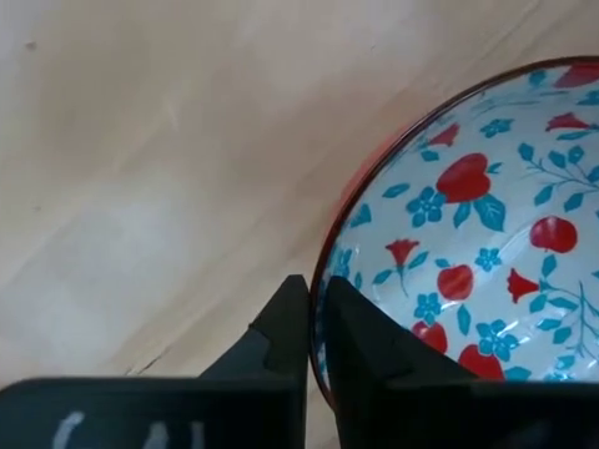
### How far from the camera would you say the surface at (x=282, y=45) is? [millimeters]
133 mm

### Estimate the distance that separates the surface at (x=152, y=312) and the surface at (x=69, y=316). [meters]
0.031 m

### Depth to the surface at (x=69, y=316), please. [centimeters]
15.1 cm

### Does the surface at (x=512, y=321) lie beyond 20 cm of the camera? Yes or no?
no

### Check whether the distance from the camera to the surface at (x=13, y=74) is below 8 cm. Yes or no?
no

